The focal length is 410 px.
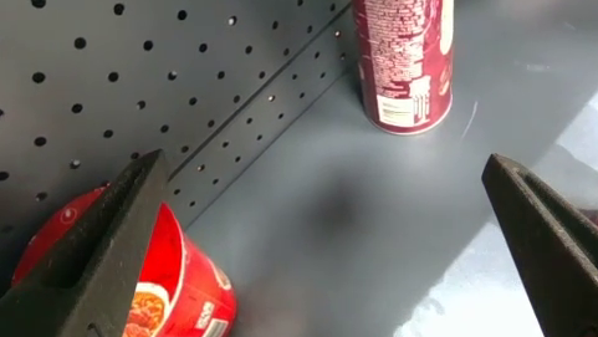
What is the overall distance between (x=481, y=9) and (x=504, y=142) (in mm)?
123

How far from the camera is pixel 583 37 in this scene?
0.312 meters

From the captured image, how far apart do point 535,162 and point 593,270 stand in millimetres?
222

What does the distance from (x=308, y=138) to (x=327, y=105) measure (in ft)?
0.110

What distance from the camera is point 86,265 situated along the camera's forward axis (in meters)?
0.080

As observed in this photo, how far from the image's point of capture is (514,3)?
1.103ft

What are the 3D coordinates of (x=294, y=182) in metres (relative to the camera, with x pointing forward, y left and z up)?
(0.311, 0.004, -0.011)

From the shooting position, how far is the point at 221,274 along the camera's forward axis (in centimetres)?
27.5

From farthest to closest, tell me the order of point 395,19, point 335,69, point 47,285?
point 335,69 → point 395,19 → point 47,285

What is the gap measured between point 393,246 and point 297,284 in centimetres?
7.0

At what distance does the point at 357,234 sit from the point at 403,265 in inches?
1.45

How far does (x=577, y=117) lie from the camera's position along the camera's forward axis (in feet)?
0.939

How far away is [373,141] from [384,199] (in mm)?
49

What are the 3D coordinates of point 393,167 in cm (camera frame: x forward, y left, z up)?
(29.6, -6.8, 0.1)

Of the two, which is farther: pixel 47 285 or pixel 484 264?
pixel 484 264

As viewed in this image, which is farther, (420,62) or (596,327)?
(420,62)

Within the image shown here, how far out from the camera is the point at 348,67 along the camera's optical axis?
35.8 cm

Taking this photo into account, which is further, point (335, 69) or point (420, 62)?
point (335, 69)

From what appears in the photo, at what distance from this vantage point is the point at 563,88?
297mm

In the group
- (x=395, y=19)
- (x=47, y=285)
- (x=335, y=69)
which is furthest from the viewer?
(x=335, y=69)

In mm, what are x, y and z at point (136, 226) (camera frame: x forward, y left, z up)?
(101, 41, -15)

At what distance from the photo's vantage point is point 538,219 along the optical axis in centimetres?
9.7

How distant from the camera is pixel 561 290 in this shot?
0.289 ft
